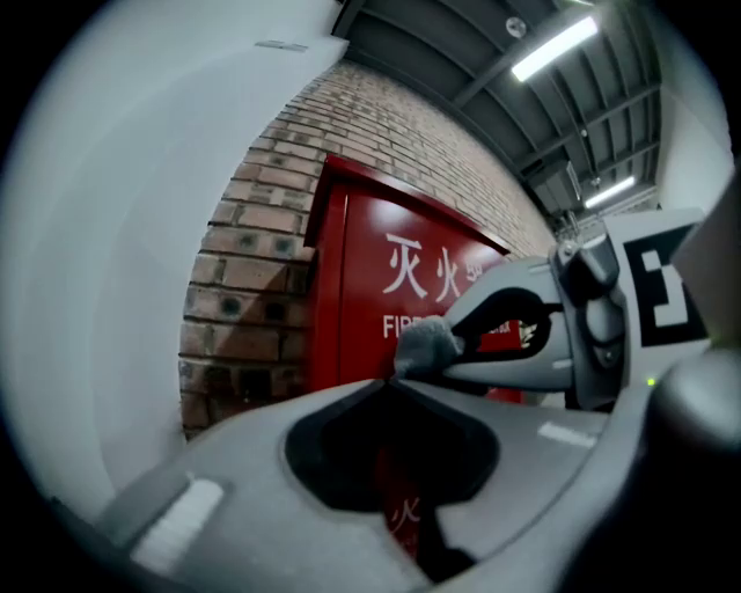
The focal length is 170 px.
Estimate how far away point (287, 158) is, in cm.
34.1
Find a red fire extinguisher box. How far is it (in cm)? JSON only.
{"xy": [397, 256], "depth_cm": 15.8}
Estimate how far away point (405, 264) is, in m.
0.161
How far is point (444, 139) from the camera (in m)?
0.863
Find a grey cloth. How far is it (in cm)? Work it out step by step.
Position in the image: (428, 346)
Edge pixels: (396, 351), (461, 338)
Span in pixels = √((461 − 396)² + (351 − 338)²) = 66 px
Actual span ≈ 4.6 cm
Distance from the camera = focal length × actual span / span in pixels = 170 × 4.6 / 66 = 11.8 cm
